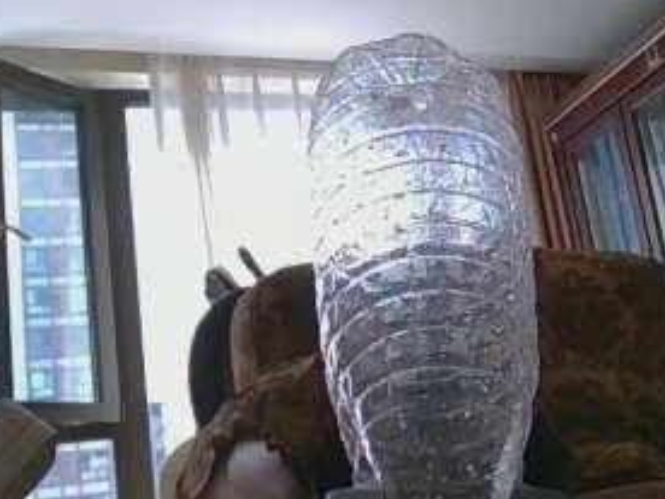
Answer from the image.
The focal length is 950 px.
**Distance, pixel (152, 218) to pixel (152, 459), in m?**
Around 0.960 metres.

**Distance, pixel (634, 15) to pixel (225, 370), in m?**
Around 2.743 metres.

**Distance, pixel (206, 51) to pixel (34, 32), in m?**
Around 0.637 metres.

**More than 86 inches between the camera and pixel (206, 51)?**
Yes.

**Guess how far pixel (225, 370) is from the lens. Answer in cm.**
It's roughly 176.3 centimetres from the lens.

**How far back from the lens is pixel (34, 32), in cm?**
It's 350.0 centimetres away.

